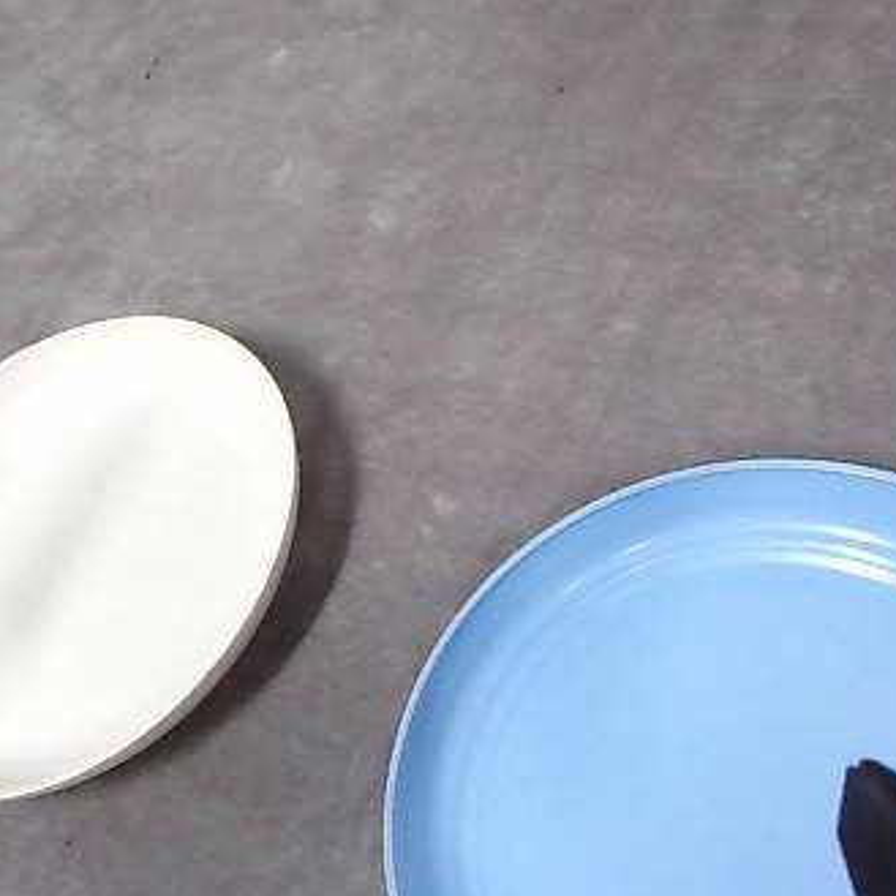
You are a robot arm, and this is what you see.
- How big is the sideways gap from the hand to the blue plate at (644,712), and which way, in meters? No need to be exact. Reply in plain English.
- From here, 0.07 meters right.
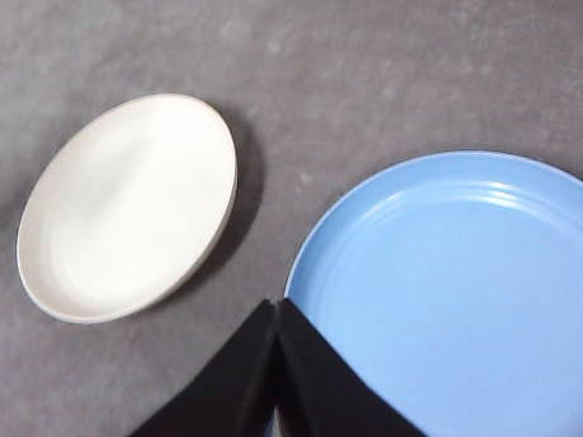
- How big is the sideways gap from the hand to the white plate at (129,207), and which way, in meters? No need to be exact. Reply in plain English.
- From here, 0.12 meters left.
